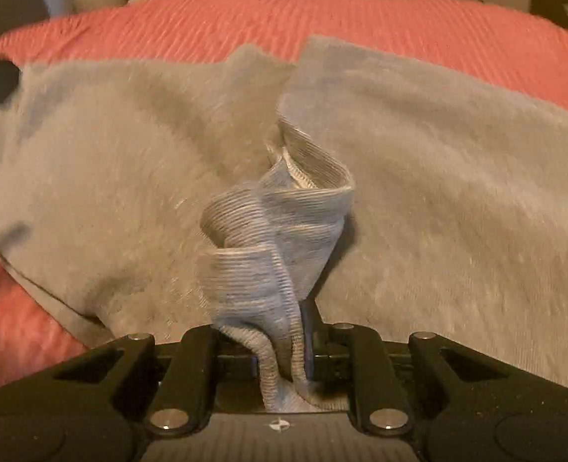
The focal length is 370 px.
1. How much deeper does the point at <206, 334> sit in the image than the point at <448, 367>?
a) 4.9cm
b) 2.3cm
b
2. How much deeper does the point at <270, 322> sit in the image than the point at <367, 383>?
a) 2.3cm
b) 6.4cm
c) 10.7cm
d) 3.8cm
d
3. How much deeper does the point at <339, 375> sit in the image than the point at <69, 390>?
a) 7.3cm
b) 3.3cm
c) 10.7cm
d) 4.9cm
b
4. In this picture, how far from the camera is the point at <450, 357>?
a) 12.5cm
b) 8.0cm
b
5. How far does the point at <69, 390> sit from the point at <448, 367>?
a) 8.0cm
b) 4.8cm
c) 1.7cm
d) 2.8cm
a
